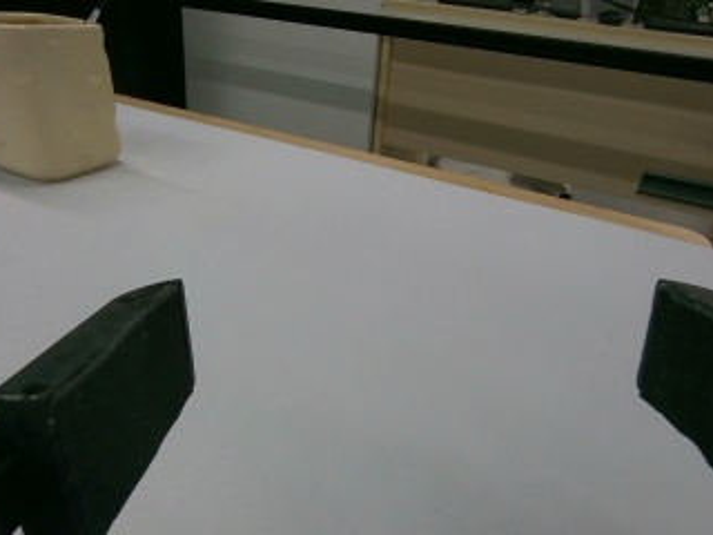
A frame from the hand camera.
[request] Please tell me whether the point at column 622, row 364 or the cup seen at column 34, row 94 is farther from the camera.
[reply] The cup seen at column 34, row 94 is deeper.
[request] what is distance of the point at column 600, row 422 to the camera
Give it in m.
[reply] 0.203 meters, roughly.
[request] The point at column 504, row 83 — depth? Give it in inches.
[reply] It's about 53.1 inches away.
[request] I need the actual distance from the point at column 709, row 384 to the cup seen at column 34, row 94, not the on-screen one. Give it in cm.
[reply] That's roughly 41.4 centimeters.
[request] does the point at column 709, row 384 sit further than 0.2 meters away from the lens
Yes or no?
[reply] No.
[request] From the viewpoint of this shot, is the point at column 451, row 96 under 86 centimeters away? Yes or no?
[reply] No.
